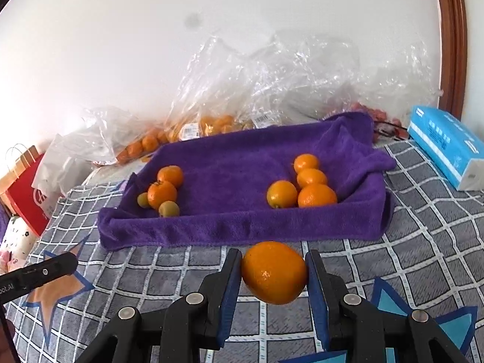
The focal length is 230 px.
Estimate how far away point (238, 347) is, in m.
0.150
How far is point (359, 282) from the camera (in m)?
0.182
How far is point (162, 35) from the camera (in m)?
0.391
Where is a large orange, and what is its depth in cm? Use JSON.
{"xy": [313, 195], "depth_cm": 22.4}
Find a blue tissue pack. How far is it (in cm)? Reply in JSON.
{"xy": [468, 163], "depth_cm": 20.4}
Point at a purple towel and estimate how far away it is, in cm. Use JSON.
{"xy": [228, 171], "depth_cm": 34.2}
